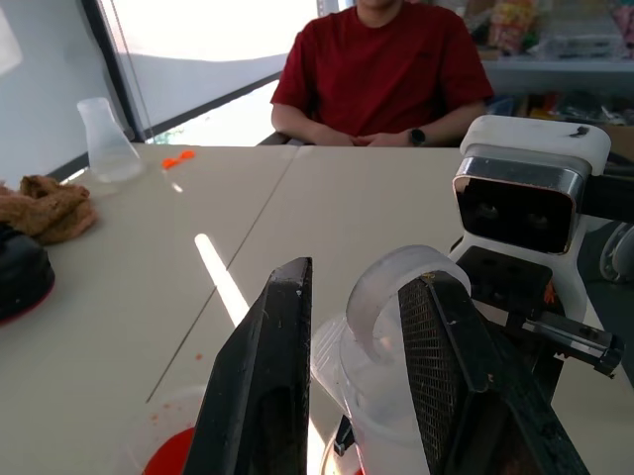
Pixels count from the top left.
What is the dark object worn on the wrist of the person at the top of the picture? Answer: A watch
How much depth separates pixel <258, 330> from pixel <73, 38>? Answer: ~0.827m
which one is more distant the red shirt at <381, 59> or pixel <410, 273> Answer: the red shirt at <381, 59>
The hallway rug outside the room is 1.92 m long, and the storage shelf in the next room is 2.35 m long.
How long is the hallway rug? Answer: 1.92 m
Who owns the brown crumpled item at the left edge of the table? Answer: Can't tell from the photo.
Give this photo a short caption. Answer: Robot gripper holding translucent plastic above a table
